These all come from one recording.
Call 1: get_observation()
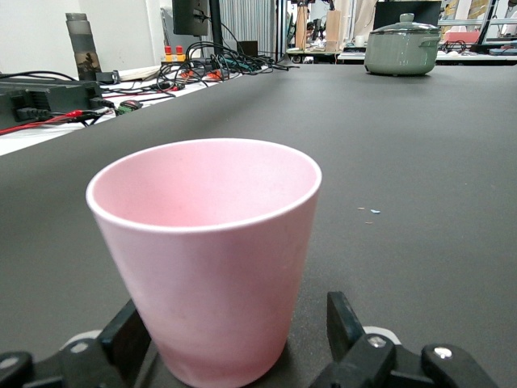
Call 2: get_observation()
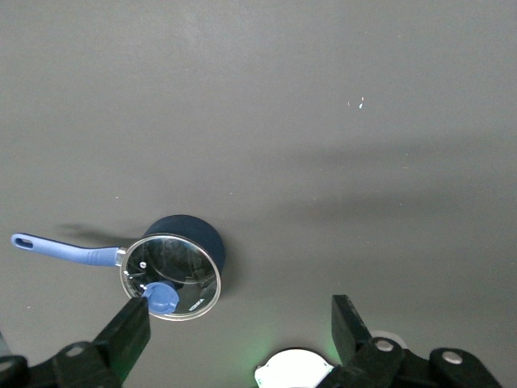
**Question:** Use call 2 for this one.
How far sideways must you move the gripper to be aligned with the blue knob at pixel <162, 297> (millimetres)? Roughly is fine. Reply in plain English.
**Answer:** Estimate: 155 millimetres left.

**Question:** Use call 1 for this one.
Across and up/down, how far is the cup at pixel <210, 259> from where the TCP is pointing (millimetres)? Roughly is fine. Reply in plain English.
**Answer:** Roughly 2 millimetres left and 55 millimetres up.

